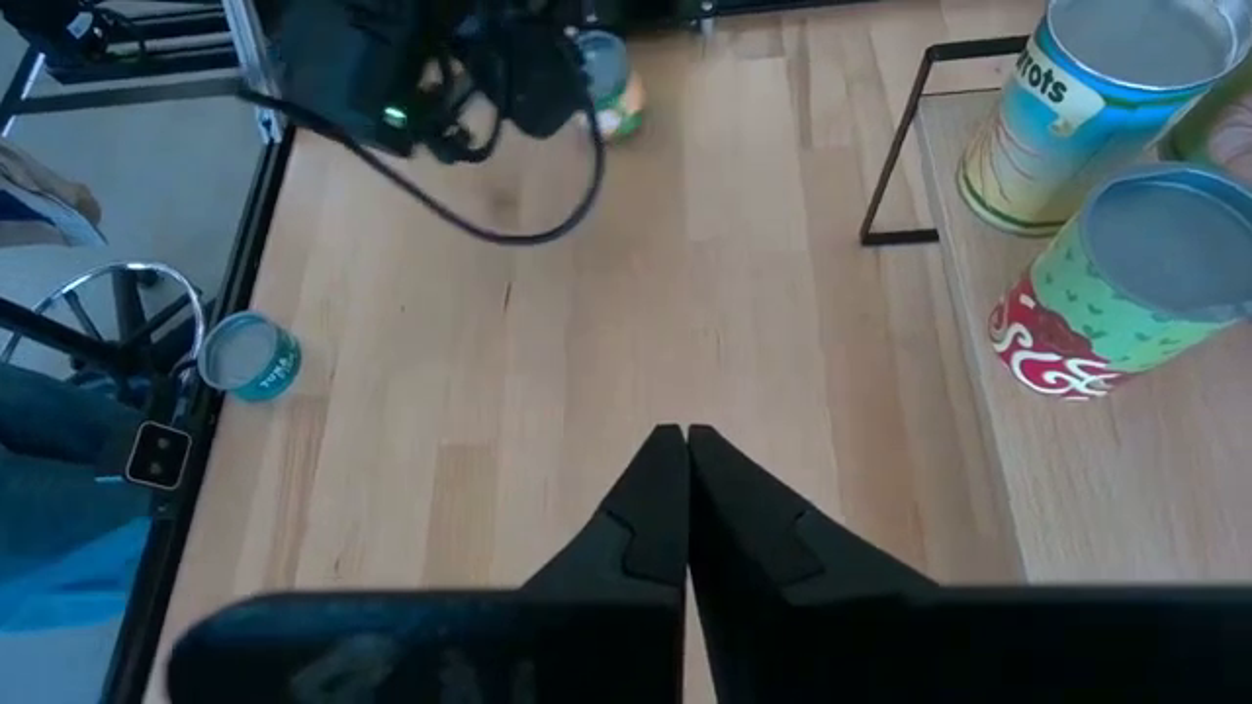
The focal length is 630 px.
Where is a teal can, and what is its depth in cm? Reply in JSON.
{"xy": [249, 354], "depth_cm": 48.7}
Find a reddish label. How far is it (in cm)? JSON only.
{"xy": [1045, 352], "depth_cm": 26.2}
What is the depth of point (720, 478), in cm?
8.4
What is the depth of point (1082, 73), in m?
0.24
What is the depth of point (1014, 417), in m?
0.28
